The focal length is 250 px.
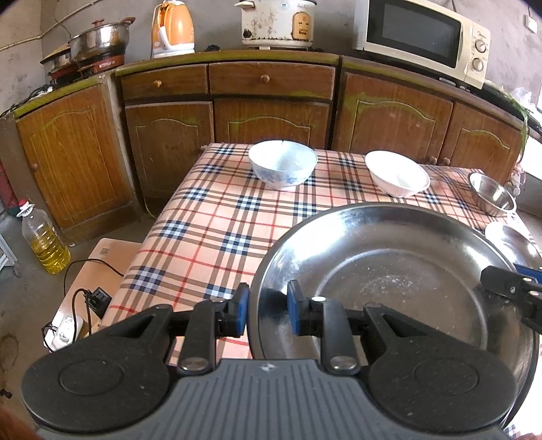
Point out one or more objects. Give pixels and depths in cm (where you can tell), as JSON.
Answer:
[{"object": "blue-patterned bowl", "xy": [283, 164]}, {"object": "plaid table", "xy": [210, 223], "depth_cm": 40.7}, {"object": "oil bottle", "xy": [44, 244]}, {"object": "power strip", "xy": [64, 332], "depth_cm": 34.3}, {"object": "small steel bowl", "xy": [491, 193]}, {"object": "large steel plate", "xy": [390, 271], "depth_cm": 18.8}]

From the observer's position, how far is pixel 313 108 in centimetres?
71.0

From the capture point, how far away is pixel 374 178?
47.8 cm

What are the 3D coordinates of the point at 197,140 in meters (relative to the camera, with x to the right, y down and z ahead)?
(-0.255, -0.319, 0.828)

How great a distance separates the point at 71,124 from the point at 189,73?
0.493m

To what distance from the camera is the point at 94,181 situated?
2.811 feet

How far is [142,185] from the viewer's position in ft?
3.301

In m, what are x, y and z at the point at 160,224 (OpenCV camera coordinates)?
(-0.183, -0.011, 0.395)

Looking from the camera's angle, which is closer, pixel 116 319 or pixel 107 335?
pixel 107 335

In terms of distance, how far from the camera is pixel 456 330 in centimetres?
14.3

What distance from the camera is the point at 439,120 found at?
62.7 cm

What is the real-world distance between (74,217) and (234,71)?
0.895 meters

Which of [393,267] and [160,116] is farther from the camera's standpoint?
[160,116]

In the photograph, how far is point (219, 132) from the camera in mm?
810

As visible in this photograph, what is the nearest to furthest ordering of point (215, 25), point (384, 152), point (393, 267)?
1. point (393, 267)
2. point (384, 152)
3. point (215, 25)

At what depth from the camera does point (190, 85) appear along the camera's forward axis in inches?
27.06

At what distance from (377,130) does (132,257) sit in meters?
0.783
